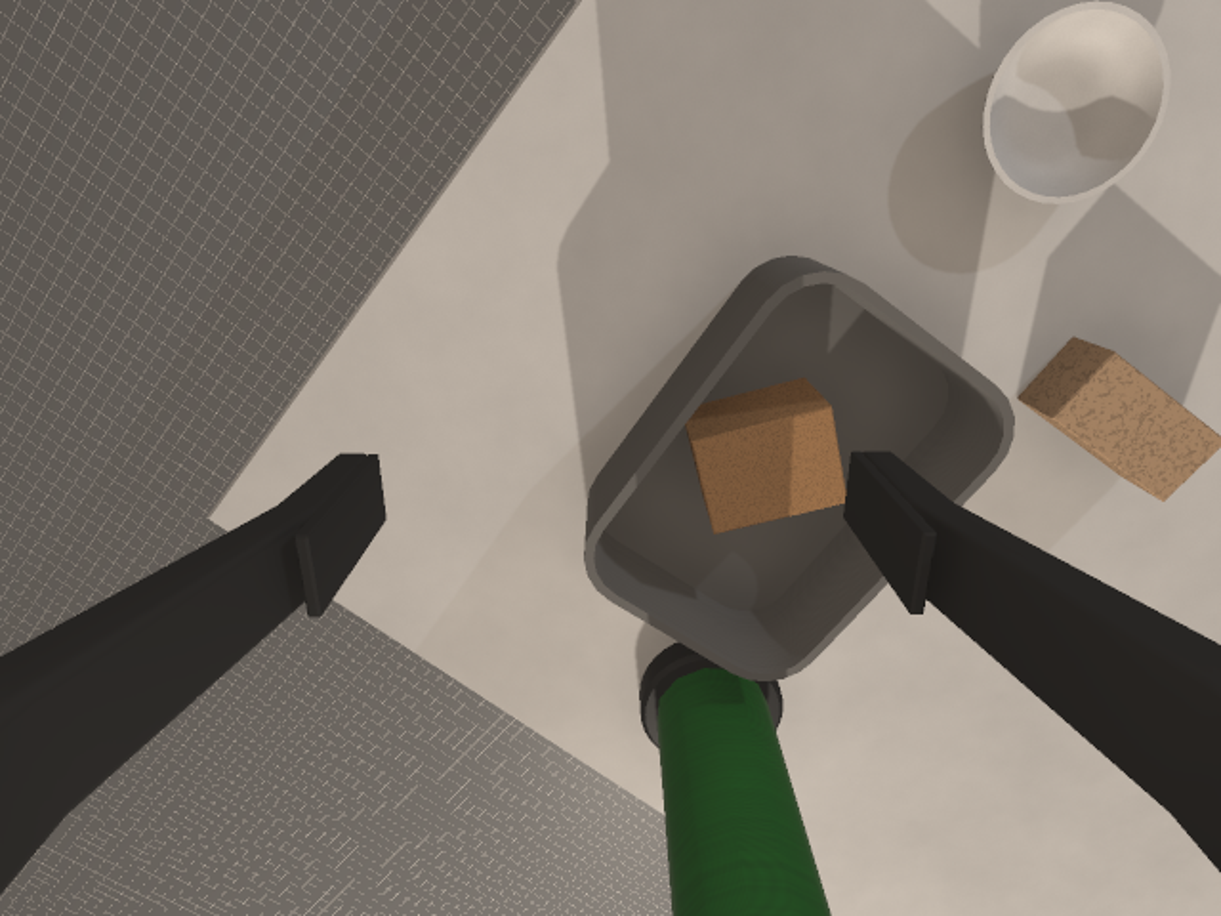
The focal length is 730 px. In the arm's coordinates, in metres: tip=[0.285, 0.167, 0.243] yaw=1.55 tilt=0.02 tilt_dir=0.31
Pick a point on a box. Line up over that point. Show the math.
Box: pixel (765, 455)
Where the gripper would land: (611, 305)
Gap right in the picture ≈ 0.075 m
Gap up in the picture ≈ -0.062 m
Picture right, in the arm's axes = (cos(yaw), sin(yaw)) = (cos(1.55), sin(1.55)) = (0.021, 1.000)
Picture up, in the arm's axes = (-sin(yaw), cos(yaw)) = (-1.000, 0.021)
Move = gap right × picture right + gap up × picture up = 0.075 × (0.021, 1.000) + (-0.062) × (-1.000, 0.021) = (0.064, 0.074) m
Target = tip + move = (0.285, 0.167) + (0.064, 0.074) = (0.349, 0.241) m
Length of the move = √(0.064² + 0.074²) = 0.098 m
Lined up before the move (within 0.02 m)? 0.098 ≥ 0.02, so no
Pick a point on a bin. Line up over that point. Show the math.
Bin: pixel (800, 562)
Where the gripper would land: (611, 305)
Gap right in the picture ≈ 0.113 m
Gap up in the picture ≈ -0.152 m
Picture right, in the arm's axes = (cos(yaw), sin(yaw)) = (cos(1.55), sin(1.55)) = (0.021, 1.000)
Picture up, in the arm's axes = (-sin(yaw), cos(yaw)) = (-1.000, 0.021)
Move = gap right × picture right + gap up × picture up = 0.113 × (0.021, 1.000) + (-0.152) × (-1.000, 0.021) = (0.154, 0.110) m
Target = tip + move = (0.285, 0.167) + (0.154, 0.110) = (0.439, 0.277) m
Length of the move = √(0.154² + 0.110²) = 0.189 m
Lined up before the move (within 0.02 m)? 0.189 ≥ 0.02, so no
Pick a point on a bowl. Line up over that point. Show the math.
Bowl: pixel (1076, 102)
Where the gripper would land: (611, 305)
Gap right in the picture ≈ 0.220 m
Gap up in the picture ≈ 0.096 m
Picture right, in the arm's axes = (cos(yaw), sin(yaw)) = (cos(1.55), sin(1.55)) = (0.021, 1.000)
Picture up, in the arm's axes = (-sin(yaw), cos(yaw)) = (-1.000, 0.021)
Move = gap right × picture right + gap up × picture up = 0.220 × (0.021, 1.000) + 0.096 × (-1.000, 0.021) = (-0.091, 0.222) m
Target = tip + move = (0.285, 0.167) + (-0.091, 0.222) = (0.194, 0.389) m
Length of the move = √((-0.091)² + 0.222²) = 0.240 m
Lined up before the move (within 0.02 m)? 0.240 ≥ 0.02, so no
